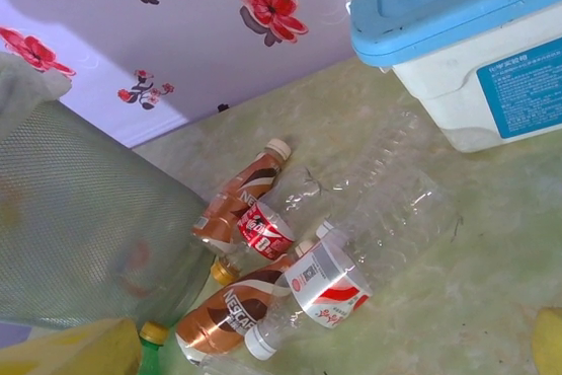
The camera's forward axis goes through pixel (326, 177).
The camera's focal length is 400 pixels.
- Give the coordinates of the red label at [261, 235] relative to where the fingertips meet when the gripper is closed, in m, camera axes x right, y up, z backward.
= -0.070, -0.024, -0.324
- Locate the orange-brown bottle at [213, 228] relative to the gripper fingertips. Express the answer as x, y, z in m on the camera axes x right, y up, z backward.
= -0.133, -0.022, -0.363
